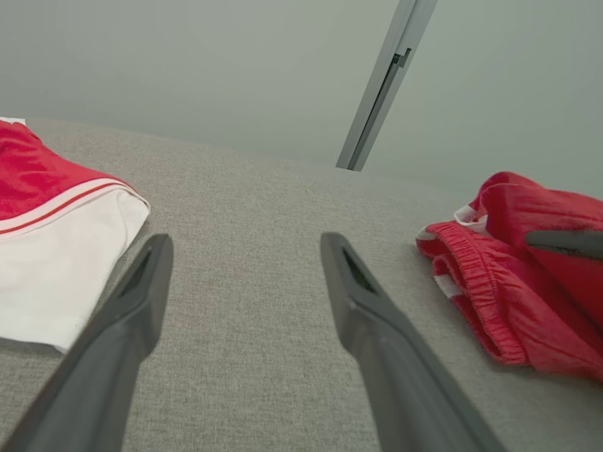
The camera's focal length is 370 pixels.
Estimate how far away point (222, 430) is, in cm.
17.2
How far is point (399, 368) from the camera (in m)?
0.06
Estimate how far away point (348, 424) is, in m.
0.19
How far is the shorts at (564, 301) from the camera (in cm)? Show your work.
True span ≈ 11.6 cm
Edges: (542, 372), (597, 200)
Span in pixels = √((597 - 542)² + (372 - 200)²) = 181 px
Depth = focal length × true span / span in pixels = 370 × 11.6 / 181 = 23.7 cm
